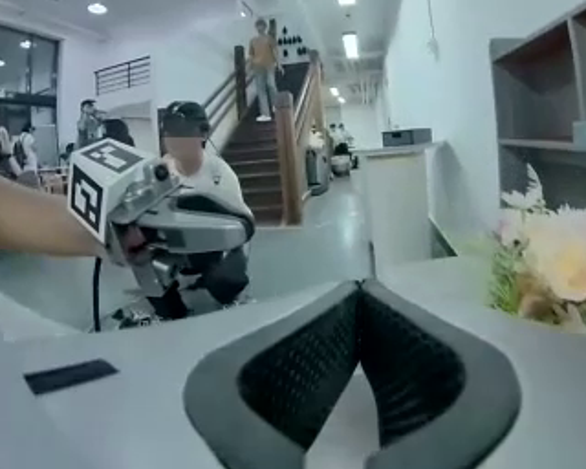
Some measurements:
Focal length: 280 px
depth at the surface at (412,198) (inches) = 42.7
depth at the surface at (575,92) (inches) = 10.6
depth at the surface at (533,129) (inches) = 16.8
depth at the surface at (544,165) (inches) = 16.6
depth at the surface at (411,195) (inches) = 42.3
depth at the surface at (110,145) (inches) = 11.4
